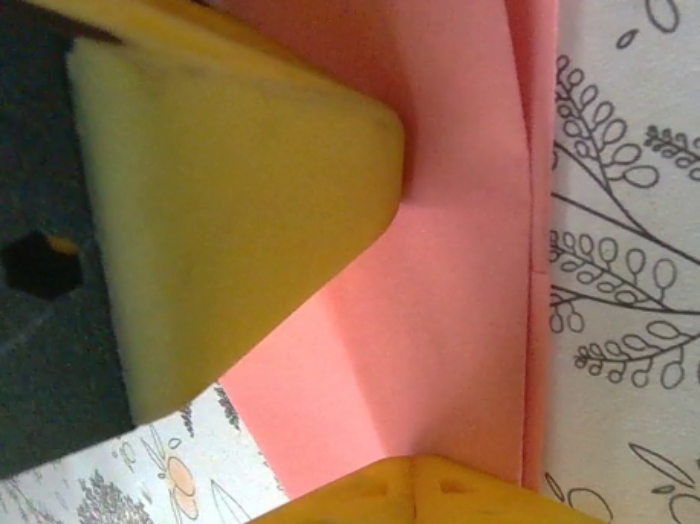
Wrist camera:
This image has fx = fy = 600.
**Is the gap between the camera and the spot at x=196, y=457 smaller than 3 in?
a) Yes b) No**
b

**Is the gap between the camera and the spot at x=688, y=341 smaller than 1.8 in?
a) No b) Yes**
a

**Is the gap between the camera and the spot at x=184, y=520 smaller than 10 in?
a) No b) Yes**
b

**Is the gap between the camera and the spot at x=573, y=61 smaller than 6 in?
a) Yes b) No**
a

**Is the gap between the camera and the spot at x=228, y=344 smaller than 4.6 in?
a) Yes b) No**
a

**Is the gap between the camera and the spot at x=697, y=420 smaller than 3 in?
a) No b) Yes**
b

